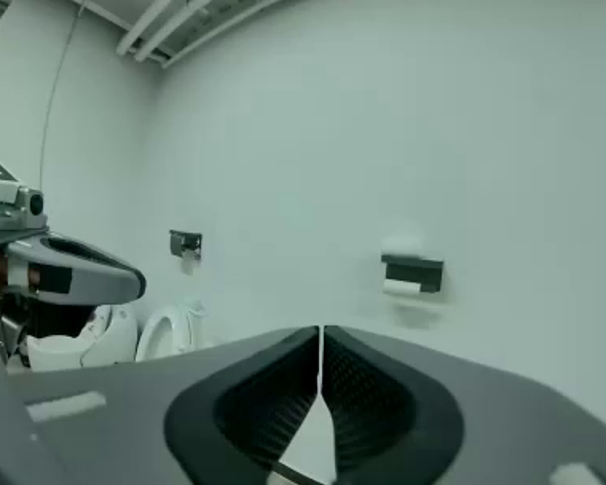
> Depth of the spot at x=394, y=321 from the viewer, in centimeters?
67.3 cm.
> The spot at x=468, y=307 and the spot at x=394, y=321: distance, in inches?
8.3 in.
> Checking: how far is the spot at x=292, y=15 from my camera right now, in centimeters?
99.1 cm.
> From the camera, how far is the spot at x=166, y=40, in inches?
65.1 in.
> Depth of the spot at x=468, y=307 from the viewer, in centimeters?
56.0 cm.
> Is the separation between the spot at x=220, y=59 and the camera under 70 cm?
Nope.
